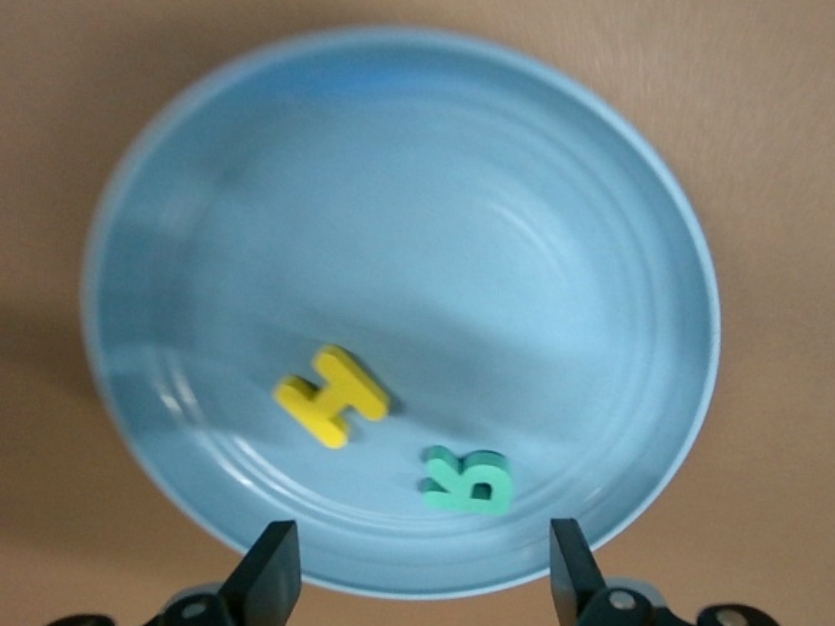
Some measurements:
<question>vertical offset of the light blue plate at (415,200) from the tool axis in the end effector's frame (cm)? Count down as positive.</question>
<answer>-10</answer>
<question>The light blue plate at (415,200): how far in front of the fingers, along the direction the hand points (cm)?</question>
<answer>2</answer>
